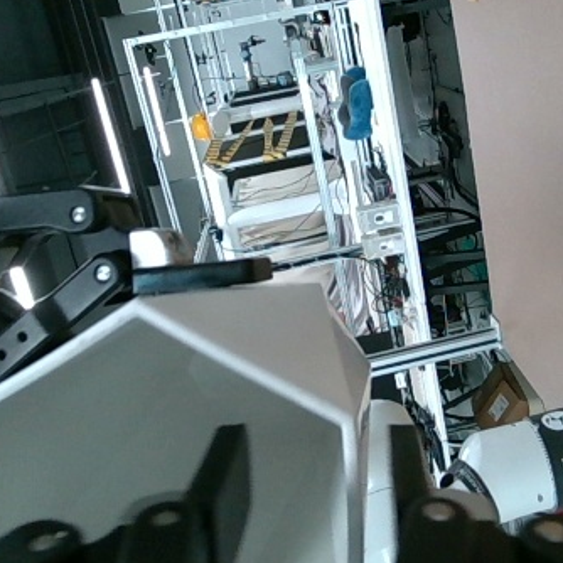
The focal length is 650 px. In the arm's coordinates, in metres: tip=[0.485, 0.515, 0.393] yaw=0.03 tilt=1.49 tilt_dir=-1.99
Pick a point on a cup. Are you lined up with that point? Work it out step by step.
Cup: at (154, 440)
Where the gripper would land if lowered straight down: (315, 459)
Error right in the image ~ -0.013 m
Error up in the image ~ -0.009 m, ignoring height (the point only appears above the landing spot because of the viewpoint)
Image right, in the arm's axes = (cos(yaw), sin(yaw)) = (cos(0.03), sin(0.03)) = (1.000, 0.030)
Image up, in the arm's axes = (-sin(yaw), cos(yaw)) = (-0.030, 1.000)
Move = error right * image right + error up * image up = -0.013 * (1.000, 0.030) + (-0.009) * (-0.030, 1.000) = (-0.013, -0.009) m
Goal = tip + move = (0.485, 0.515) + (-0.013, -0.009) = (0.472, 0.506) m
Distance to move = sqrt((-0.013)**2 + (-0.009)**2) = 0.016 m
Lined up (within 0.02 m)? 0.016 < 0.02, so yes
